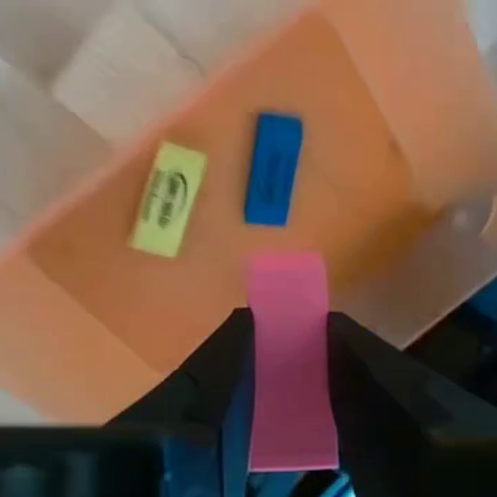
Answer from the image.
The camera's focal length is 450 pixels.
Which side of the pink eraser seen at column 287, row 336 is the midpoint between the yellow eraser seen at column 168, row 199 and the pink eraser seen at column 287, row 336, right or left?
(A) left (B) right
=> (A) left
Is it true that the pink eraser seen at column 287, row 336 is closer to the camera than the yellow eraser seen at column 168, row 199?
(A) yes (B) no
=> (A) yes
A horizontal line sweeps up the photo from the bottom edge. Which of the blue eraser seen at column 275, row 167 or the pink eraser seen at column 287, row 336 does it touch first?
(A) the pink eraser (B) the blue eraser
=> (A) the pink eraser
Would it be incorrect to say the blue eraser seen at column 275, row 167 sits farther from the lens than the pink eraser seen at column 287, row 336?
(A) yes (B) no
=> (B) no
Moving the yellow eraser seen at column 168, row 199 away from the photo's centre by pulling: which side is the puller on, right or left?
(A) right (B) left
=> (B) left
